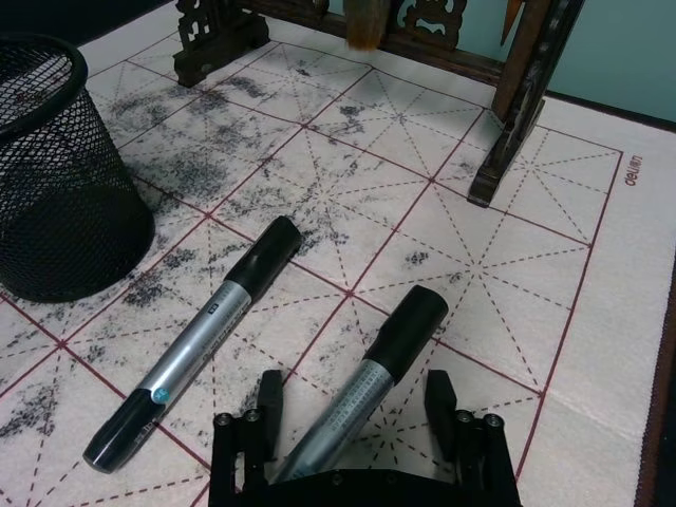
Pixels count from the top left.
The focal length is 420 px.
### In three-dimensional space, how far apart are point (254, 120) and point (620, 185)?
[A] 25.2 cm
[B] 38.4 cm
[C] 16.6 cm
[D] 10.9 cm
[A] 25.2 cm

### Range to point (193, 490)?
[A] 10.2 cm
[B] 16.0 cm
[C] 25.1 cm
[B] 16.0 cm

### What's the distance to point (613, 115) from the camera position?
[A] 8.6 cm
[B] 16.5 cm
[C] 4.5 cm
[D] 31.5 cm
[D] 31.5 cm

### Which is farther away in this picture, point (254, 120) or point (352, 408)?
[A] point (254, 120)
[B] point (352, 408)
[A] point (254, 120)

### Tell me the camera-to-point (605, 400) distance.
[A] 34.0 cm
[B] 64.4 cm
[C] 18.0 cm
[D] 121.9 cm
[C] 18.0 cm

